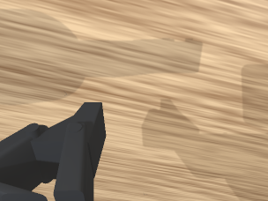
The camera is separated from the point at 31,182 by 4 inches.
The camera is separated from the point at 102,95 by 8 inches.
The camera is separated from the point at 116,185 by 11 inches.
